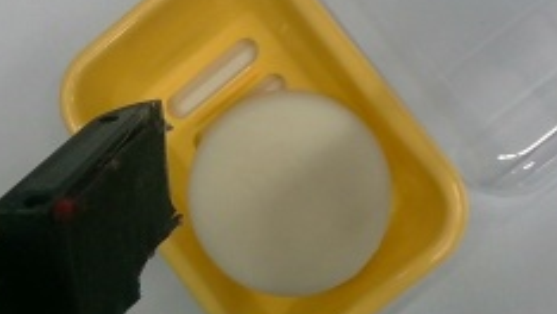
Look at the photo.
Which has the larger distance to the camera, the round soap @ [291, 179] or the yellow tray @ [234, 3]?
the yellow tray
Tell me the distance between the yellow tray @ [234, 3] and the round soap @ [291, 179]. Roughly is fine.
Looks like 8cm.
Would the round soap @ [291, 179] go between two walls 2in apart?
No
